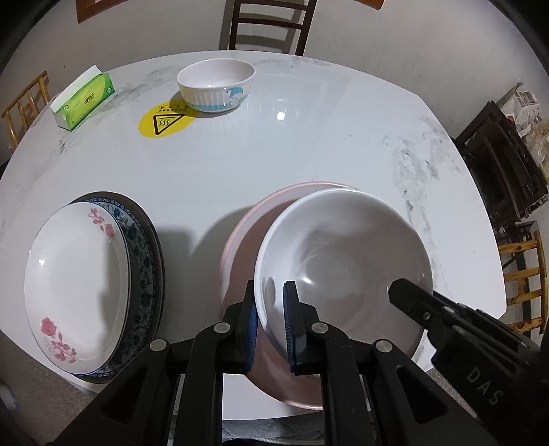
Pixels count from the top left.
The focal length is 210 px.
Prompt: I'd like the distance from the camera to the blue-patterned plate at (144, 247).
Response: 166 mm

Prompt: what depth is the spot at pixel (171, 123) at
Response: 257 mm

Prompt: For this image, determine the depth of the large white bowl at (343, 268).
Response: 160 mm

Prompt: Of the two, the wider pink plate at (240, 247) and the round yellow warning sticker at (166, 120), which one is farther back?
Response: The round yellow warning sticker

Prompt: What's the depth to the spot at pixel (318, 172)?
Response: 254 mm

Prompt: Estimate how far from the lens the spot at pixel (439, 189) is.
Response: 295 mm

